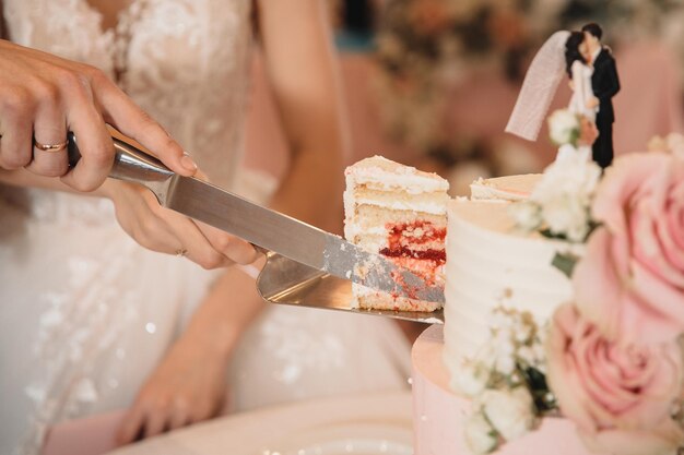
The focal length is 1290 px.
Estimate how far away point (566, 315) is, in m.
0.749
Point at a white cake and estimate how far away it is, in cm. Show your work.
Pixel: (494, 274)
Edge pixels: (457, 370), (509, 204)
Apparent span = √((509 − 457)² + (370 − 204)²) = 174 px
Actual span ≈ 10.8 cm
Distance = focal length × actual span / apparent span = 1290 × 10.8 / 174 = 80.1 cm
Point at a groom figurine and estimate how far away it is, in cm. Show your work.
Pixel: (602, 93)
Edge pixels: (598, 24), (606, 166)
Apparent span = √((606 − 598)² + (166 − 24)²) = 142 px
Actual span ≈ 9.0 cm
Distance = focal length × actual span / apparent span = 1290 × 9.0 / 142 = 81.8 cm
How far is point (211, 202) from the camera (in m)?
0.920
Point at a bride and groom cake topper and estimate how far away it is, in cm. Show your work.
Pixel: (582, 83)
Edge pixels: (573, 32), (593, 159)
Apparent span = √((593 − 573)² + (159 − 32)²) = 129 px
Actual span ≈ 8.3 cm
Distance = focal length × actual span / apparent span = 1290 × 8.3 / 129 = 83.0 cm
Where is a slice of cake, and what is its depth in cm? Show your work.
Pixel: (397, 225)
Edge pixels: (384, 158), (413, 310)
Apparent span = √((413 − 384)² + (310 − 158)²) = 155 px
Actual span ≈ 11.1 cm
Distance = focal length × actual span / apparent span = 1290 × 11.1 / 155 = 92.4 cm
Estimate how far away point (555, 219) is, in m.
0.749
